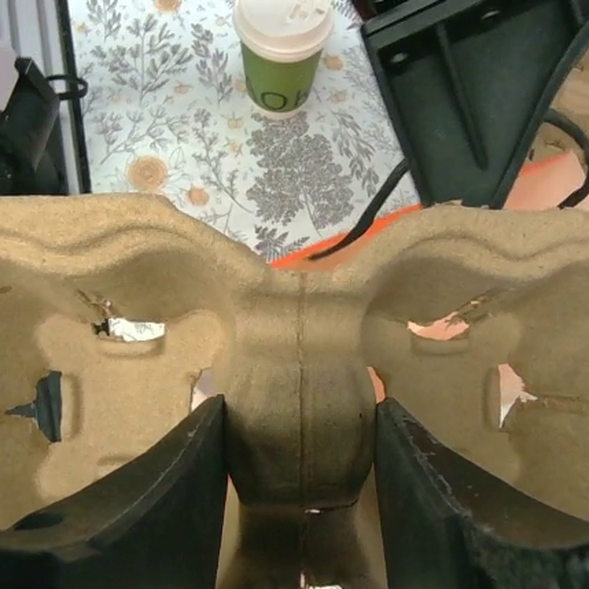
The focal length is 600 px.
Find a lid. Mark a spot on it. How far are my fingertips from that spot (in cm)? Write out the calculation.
Where the fingertips would meet: at (301, 409), depth ≈ 14.9 cm
Lid: at (280, 26), depth ≈ 50.6 cm
Ahead = object depth - fingertip depth = 50.6 - 14.9 = 35.7 cm
Right of the fingertips ≈ -2.0 cm
Down from the fingertips ≈ -28.4 cm
Total distance = √(ahead² + right² + down²) = √(35.7² + (-2.0)² + (-28.4)²) = 45.7 cm
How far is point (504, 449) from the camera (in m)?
0.19
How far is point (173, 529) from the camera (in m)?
0.08
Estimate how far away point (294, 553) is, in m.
0.14
